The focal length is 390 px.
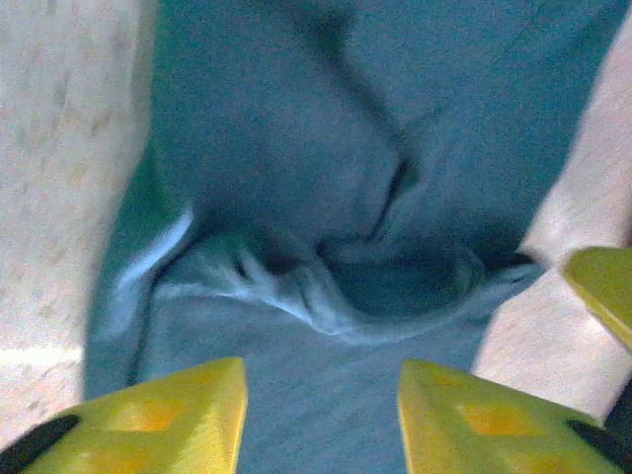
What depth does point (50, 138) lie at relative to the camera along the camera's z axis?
0.356 ft

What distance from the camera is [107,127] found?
115 mm

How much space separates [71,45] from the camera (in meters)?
0.103

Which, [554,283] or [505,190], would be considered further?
[554,283]

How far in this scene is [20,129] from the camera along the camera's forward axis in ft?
0.342

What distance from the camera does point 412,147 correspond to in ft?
0.573

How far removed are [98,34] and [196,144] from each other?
0.039 meters

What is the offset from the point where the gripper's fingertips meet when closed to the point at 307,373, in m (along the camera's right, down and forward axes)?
(-0.005, 0.034, 0.098)

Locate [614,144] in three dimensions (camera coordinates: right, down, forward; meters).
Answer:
(0.217, -0.067, 0.276)

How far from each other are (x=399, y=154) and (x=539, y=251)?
169mm

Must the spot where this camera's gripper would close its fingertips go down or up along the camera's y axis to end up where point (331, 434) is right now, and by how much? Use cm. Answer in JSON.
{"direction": "down", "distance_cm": 7.9}

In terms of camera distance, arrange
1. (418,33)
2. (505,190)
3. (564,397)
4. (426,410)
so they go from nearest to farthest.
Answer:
(426,410) → (418,33) → (505,190) → (564,397)

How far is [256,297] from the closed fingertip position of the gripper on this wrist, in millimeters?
64

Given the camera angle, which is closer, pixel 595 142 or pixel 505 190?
pixel 505 190

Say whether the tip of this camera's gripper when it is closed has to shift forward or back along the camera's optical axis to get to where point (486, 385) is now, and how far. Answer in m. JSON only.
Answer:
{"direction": "back", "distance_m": 0.018}

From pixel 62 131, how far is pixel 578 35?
0.249 metres

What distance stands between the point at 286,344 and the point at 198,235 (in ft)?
0.228

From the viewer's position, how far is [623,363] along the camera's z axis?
1.631ft

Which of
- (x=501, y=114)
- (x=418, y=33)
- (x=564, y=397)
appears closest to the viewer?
(x=418, y=33)

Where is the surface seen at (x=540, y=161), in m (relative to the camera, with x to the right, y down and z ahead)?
(0.138, -0.046, 0.235)

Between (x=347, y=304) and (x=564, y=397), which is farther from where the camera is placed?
(x=564, y=397)

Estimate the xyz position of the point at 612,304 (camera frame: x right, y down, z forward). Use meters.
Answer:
(0.107, 0.025, 0.137)

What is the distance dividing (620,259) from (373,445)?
0.177 m

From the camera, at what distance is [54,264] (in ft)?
0.396

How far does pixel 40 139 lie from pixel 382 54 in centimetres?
12.1

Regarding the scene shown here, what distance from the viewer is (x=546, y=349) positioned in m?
0.349

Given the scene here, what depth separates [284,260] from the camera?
0.501 ft
